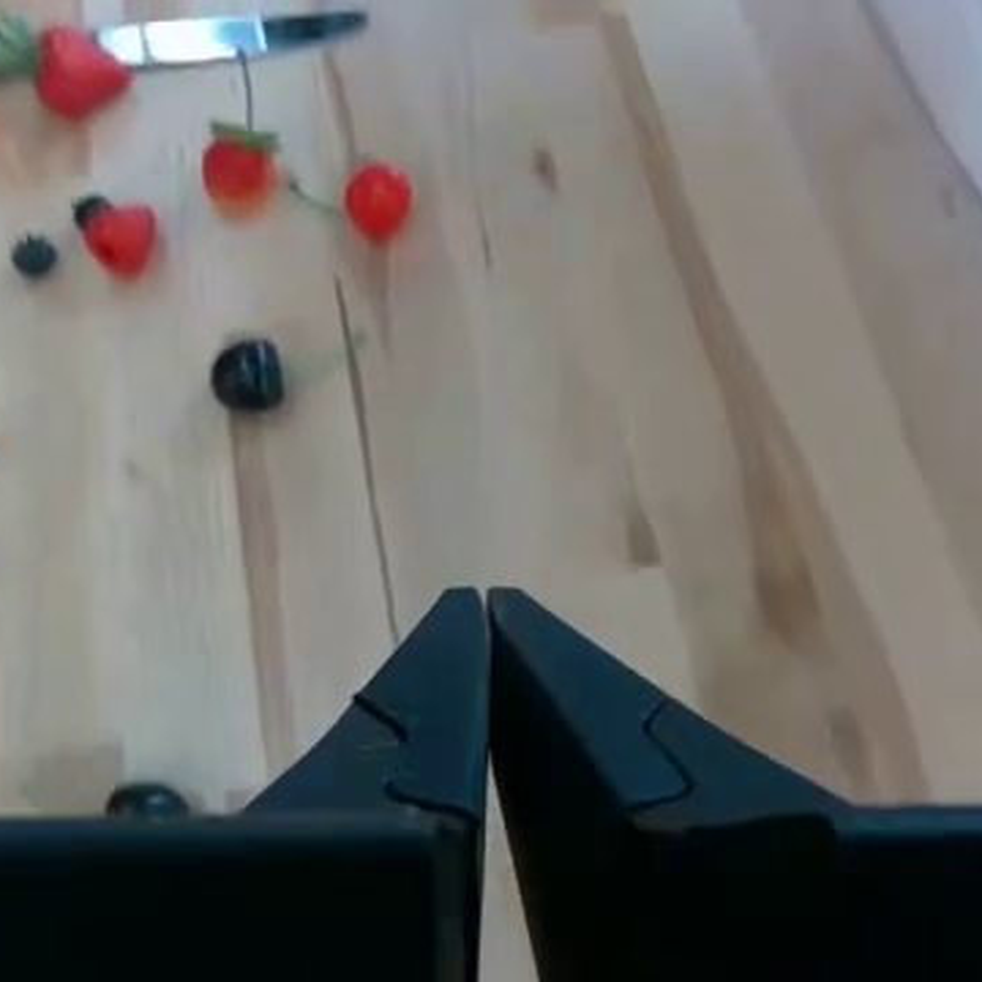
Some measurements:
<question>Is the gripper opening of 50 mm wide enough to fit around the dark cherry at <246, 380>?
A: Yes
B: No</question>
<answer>A</answer>
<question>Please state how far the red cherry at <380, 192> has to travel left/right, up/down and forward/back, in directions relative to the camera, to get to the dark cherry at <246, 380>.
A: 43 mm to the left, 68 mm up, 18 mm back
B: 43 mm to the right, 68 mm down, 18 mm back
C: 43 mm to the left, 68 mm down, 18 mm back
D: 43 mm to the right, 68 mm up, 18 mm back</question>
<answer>C</answer>
